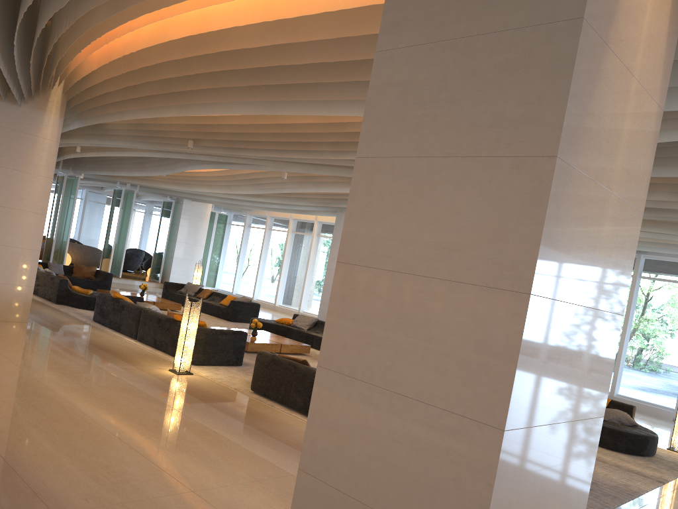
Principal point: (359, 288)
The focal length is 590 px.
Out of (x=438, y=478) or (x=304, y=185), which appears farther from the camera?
(x=304, y=185)

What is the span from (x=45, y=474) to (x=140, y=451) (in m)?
0.89

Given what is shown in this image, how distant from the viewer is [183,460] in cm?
501

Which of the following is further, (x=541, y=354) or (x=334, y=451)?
(x=334, y=451)

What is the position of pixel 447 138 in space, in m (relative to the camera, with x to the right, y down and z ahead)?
(0.46, -0.77, 3.03)

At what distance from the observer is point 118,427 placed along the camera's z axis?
5.53m

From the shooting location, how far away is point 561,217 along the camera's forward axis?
2736mm

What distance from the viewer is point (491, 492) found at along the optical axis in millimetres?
2650

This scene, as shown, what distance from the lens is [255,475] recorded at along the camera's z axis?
4974 millimetres

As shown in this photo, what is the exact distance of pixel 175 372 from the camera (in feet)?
27.1

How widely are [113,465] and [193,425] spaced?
142 cm

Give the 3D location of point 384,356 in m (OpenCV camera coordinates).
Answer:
(0.13, 0.36, 3.15)

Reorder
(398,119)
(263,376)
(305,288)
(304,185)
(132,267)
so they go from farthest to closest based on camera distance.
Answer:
(132,267) → (305,288) → (304,185) → (263,376) → (398,119)

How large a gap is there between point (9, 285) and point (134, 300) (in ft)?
8.06

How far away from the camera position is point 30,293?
10017mm

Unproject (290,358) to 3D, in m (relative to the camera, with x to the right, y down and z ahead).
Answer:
(-0.90, 0.92, 7.69)

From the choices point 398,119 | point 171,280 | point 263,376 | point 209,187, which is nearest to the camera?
point 398,119

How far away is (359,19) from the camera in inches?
197

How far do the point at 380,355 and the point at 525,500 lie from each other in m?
1.02

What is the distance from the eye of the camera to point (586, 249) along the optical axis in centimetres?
301

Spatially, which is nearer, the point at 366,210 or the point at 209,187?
the point at 366,210

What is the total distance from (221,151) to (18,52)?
3.63m

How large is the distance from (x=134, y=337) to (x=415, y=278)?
8.40 m
